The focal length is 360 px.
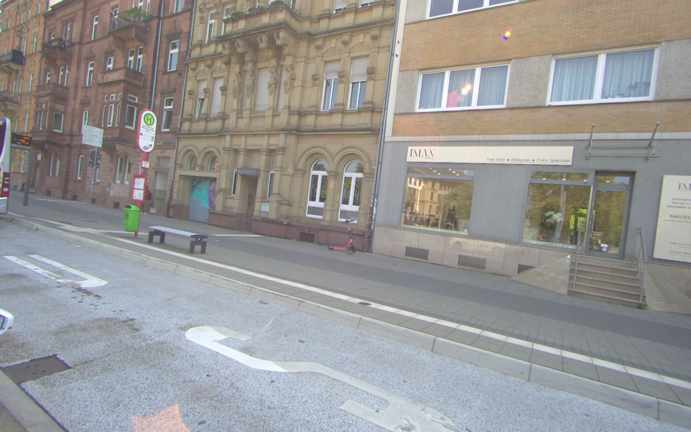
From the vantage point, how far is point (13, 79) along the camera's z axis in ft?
116

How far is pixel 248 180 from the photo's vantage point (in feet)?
59.8

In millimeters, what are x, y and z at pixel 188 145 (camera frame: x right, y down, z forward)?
(-9171, -4462, 20565)

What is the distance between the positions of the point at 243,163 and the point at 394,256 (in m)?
9.15

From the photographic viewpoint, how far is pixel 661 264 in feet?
31.6

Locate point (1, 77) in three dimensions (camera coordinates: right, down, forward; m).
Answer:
(-36.51, -15.01, 37.51)

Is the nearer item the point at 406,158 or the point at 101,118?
the point at 406,158

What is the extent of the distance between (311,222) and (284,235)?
1314 millimetres

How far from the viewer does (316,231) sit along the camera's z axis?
15588 mm

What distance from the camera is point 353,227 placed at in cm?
1489

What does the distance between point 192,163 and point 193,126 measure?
2179 millimetres

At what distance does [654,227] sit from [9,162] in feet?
59.4

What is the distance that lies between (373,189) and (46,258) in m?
10.3

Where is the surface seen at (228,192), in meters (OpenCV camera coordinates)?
(-6.17, -1.68, 18.46)

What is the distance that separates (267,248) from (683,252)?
11888 millimetres

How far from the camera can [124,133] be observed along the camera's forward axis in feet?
73.9

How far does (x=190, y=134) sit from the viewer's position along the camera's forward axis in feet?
66.4

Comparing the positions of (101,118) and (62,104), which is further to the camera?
(62,104)

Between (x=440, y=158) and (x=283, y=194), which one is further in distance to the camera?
(x=283, y=194)

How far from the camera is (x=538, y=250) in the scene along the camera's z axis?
36.7 feet

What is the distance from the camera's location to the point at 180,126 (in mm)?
21302

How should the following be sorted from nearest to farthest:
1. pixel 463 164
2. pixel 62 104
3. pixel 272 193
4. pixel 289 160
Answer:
pixel 463 164
pixel 289 160
pixel 272 193
pixel 62 104

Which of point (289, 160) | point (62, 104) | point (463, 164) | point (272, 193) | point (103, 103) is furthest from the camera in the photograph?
point (62, 104)
